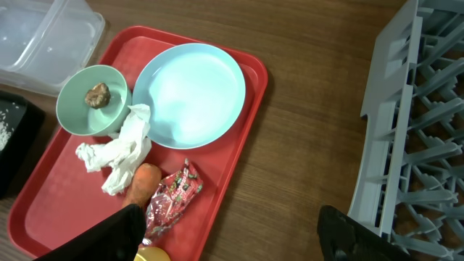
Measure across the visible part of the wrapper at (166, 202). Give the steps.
Physical size ≈ 4.7 cm
Opposite edges: (155, 193), (181, 214)
Apparent size = √((181 − 155)² + (214 − 193)²) = 33 px
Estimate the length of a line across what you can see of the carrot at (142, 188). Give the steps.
Physical size ≈ 3.4 cm
Opposite edges: (131, 183), (153, 193)
Apparent size = √((153 − 131)² + (193 − 183)²) = 24 px
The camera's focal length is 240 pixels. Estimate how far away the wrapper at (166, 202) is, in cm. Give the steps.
Distance from the camera = focal length × physical size / apparent size = 240 × 4.7 / 33 = 34.2 cm
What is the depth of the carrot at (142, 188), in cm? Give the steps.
Distance from the camera = focal length × physical size / apparent size = 240 × 3.4 / 24 = 34.0 cm
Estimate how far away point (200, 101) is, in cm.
38.7
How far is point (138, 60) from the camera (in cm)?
43.0
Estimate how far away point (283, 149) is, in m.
0.354
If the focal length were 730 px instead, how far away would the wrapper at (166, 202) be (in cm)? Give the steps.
Distance from the camera = focal length × physical size / apparent size = 730 × 4.7 / 33 = 104.0 cm
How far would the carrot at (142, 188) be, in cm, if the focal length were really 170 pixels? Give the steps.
Distance from the camera = focal length × physical size / apparent size = 170 × 3.4 / 24 = 24.1 cm
